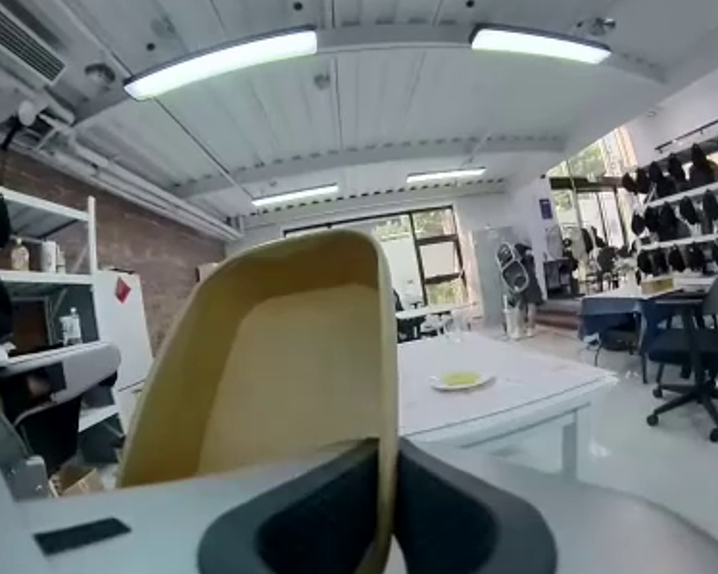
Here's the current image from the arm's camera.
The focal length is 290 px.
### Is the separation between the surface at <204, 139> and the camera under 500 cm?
Yes.

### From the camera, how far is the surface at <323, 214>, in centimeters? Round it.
519

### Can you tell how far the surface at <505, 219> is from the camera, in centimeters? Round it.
520

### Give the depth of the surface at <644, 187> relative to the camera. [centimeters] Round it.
212

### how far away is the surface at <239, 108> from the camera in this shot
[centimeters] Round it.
247

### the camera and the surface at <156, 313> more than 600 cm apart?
No.

